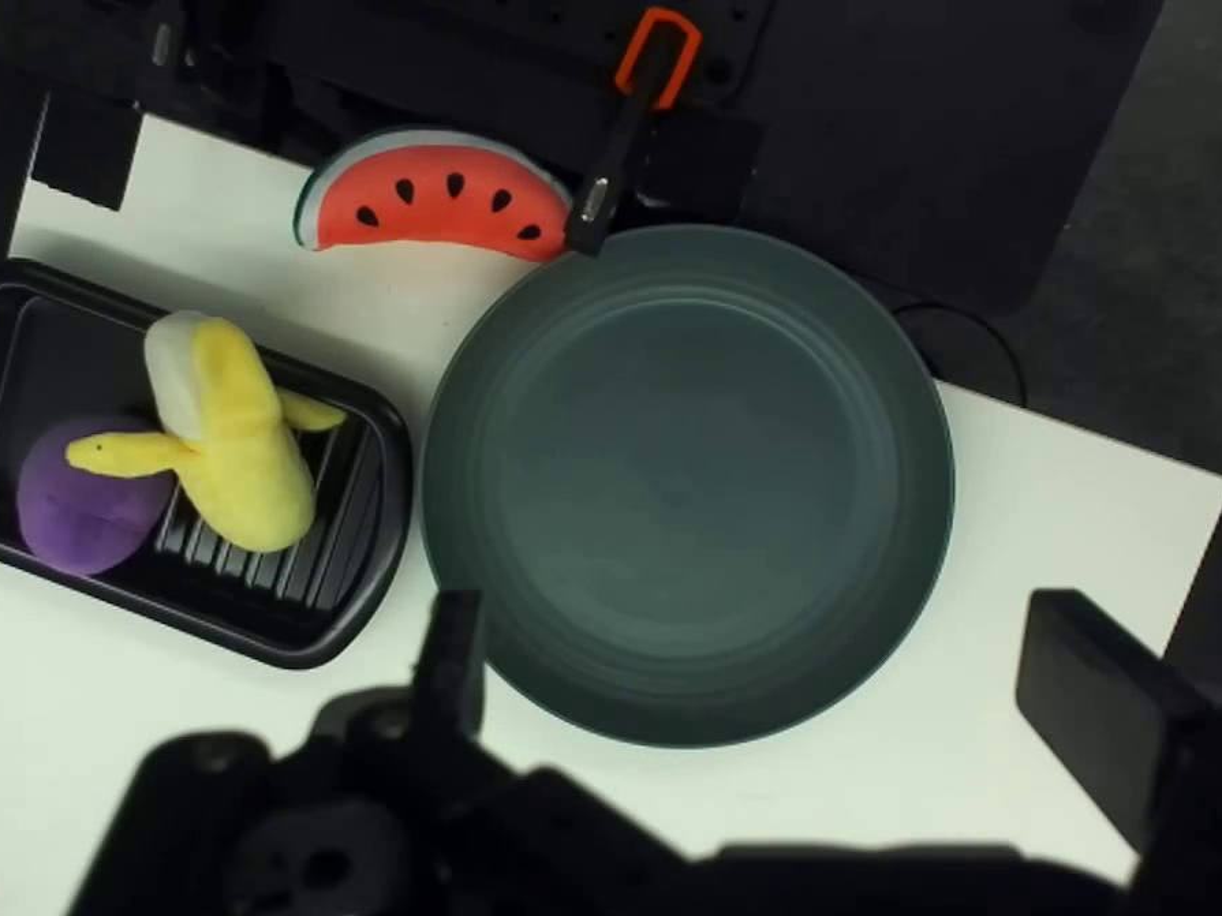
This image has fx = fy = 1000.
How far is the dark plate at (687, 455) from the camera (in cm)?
48.5
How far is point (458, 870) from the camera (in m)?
0.095
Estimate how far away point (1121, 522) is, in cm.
48.6
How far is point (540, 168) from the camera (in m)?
0.463
